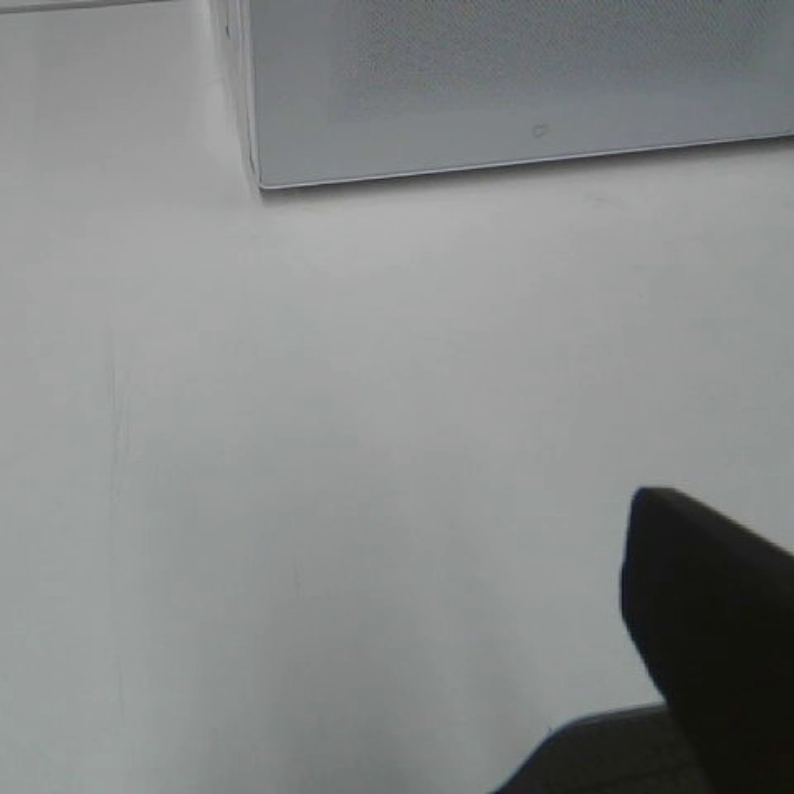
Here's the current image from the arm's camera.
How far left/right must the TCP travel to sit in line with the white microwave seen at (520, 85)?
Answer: Roughly 0.14 m to the right.
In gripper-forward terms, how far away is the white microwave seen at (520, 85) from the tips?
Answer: About 0.41 m, forward only.
